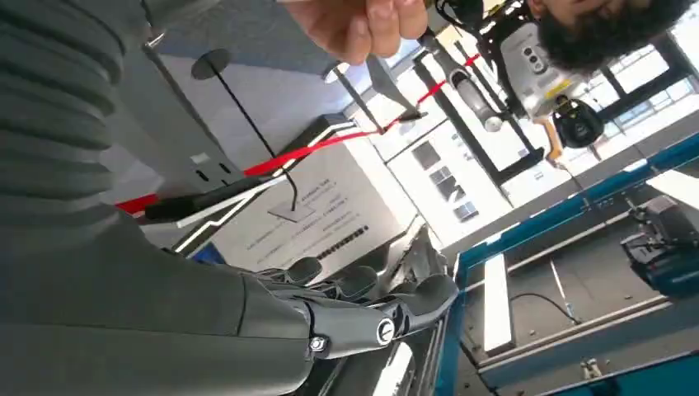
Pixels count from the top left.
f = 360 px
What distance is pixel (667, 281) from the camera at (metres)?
It's roughly 1.471 metres from the lens.
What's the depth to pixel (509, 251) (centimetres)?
351.1 centimetres.
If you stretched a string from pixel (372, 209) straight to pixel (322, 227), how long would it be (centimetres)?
Close to 70.7 centimetres.
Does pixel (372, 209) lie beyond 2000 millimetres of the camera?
Yes
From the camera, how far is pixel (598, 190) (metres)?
The camera is 3.090 metres from pixel (598, 190).
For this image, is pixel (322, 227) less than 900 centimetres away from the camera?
Yes
